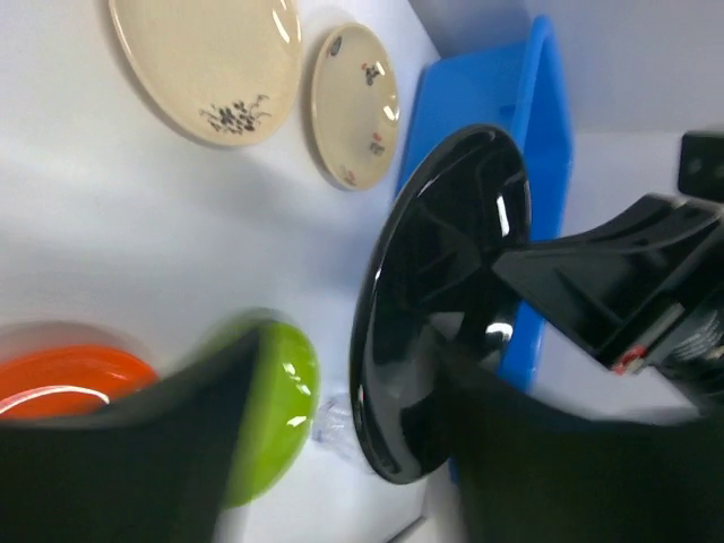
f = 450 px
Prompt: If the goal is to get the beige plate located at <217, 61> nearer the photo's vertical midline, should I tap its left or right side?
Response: left

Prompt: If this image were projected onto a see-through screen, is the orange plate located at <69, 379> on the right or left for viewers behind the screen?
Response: right

